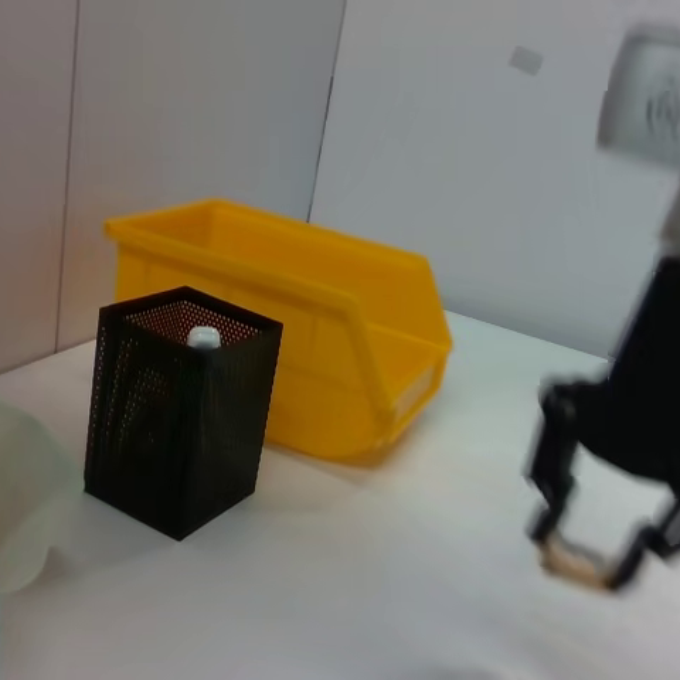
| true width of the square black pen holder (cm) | 9.6 |
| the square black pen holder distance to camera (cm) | 43.6 |
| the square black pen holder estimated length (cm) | 13.7 |
